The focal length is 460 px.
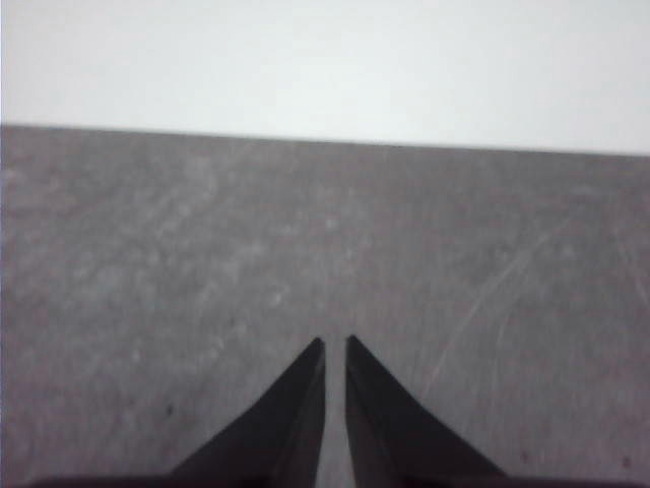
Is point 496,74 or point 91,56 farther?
point 91,56

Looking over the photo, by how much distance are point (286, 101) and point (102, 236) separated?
360 mm

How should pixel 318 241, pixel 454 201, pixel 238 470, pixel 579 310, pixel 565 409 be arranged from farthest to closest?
1. pixel 454 201
2. pixel 318 241
3. pixel 579 310
4. pixel 565 409
5. pixel 238 470

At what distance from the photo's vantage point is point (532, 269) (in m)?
0.409

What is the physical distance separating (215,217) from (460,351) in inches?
11.34

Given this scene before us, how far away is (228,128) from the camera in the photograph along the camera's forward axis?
0.725 meters

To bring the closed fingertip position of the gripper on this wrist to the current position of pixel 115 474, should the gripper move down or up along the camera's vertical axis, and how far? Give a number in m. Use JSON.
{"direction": "down", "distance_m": 0.086}

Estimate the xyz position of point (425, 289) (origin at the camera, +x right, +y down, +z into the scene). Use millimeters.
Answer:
(76, 38, 378)

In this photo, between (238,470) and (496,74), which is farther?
(496,74)

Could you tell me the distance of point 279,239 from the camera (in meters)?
0.444

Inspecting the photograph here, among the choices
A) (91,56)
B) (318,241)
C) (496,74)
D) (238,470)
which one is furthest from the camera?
(91,56)

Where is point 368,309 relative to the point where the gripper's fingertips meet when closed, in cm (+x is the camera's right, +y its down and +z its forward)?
(2.6, 2.2, 22.9)

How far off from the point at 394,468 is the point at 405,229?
1.346ft

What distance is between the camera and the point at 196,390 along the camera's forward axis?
27.8 centimetres

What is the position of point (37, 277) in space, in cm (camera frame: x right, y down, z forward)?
(-24.4, 2.8, 37.9)

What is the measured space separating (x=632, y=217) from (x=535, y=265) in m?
0.183

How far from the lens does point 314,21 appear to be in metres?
0.633

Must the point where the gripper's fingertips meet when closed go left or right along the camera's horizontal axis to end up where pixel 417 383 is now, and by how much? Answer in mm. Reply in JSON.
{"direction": "right", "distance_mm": 52}

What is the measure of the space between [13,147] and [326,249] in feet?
1.708

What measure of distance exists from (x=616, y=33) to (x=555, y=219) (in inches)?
11.80

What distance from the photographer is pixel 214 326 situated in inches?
12.98

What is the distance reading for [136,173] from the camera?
58.3 cm

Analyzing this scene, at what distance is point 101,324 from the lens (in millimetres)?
327

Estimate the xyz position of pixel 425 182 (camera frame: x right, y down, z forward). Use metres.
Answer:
(0.116, -0.076, 0.580)

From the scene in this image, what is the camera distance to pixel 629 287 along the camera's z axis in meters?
0.388

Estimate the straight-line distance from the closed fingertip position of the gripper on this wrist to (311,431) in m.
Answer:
0.030

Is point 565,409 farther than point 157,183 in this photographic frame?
No
